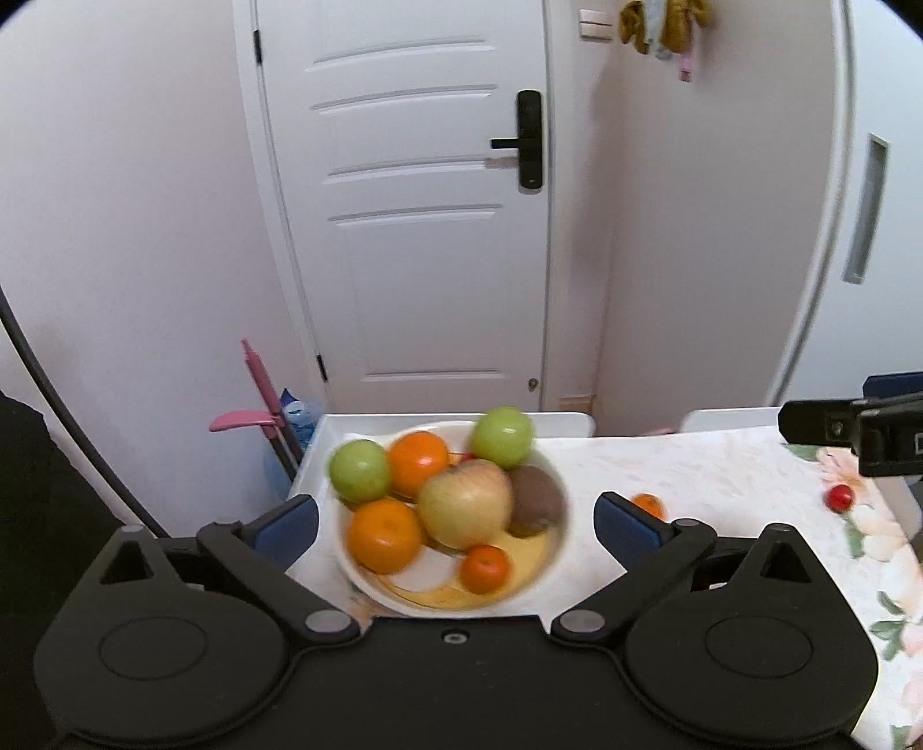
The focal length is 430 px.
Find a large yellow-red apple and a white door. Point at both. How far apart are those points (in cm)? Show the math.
Large yellow-red apple: at (464, 510), depth: about 29.5 cm
White door: at (415, 231), depth: about 115.3 cm
Gap across the image: about 56.8 cm
Depth gap = 115.3 - 29.5 = 85.8 cm
Total distance = sqrt(gap across the image^2 + depth gap^2) = sqrt(56.8^2 + 85.8^2) = 102.9 cm
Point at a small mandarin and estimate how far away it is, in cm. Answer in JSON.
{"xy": [484, 568], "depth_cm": 29.3}
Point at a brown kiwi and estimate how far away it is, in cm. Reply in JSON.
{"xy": [536, 499], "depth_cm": 33.1}
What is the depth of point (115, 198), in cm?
52.0
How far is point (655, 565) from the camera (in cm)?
7.6
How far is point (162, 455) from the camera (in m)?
0.71
